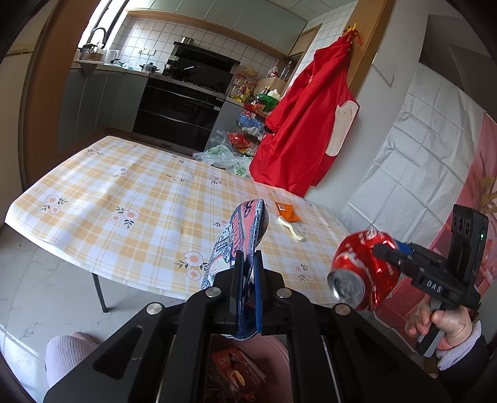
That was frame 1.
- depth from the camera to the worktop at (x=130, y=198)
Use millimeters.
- 406 millimeters
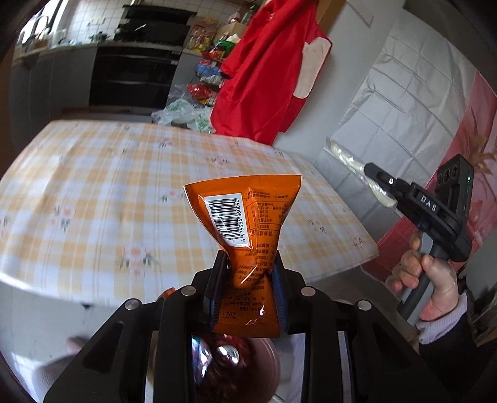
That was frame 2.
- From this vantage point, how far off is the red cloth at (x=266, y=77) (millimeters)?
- 578 millimeters
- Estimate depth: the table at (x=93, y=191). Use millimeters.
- 305 millimeters
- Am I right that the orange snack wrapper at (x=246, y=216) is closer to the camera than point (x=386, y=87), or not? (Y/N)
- Y
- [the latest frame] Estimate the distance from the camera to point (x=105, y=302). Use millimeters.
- 193 millimeters
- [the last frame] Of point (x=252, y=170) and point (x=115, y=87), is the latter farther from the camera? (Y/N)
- Y
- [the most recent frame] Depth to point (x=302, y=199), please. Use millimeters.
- 614 millimeters
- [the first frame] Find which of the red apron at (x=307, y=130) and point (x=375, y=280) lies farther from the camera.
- The red apron at (x=307, y=130)
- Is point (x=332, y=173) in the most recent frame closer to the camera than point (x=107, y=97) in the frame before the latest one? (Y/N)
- Y
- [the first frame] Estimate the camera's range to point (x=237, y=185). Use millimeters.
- 745 millimeters
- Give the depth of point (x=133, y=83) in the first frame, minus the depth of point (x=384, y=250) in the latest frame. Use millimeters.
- 604 millimeters
